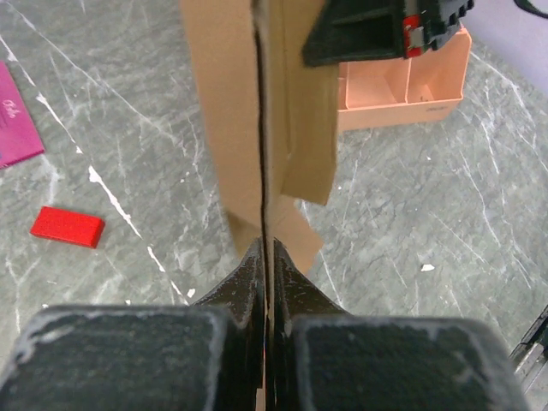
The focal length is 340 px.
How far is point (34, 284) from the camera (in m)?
0.31
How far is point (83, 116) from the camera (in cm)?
38.0
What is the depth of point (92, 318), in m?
0.04
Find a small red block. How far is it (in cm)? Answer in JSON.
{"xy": [57, 224], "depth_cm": 31.7}
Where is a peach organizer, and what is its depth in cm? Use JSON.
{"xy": [419, 89], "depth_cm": 46.9}
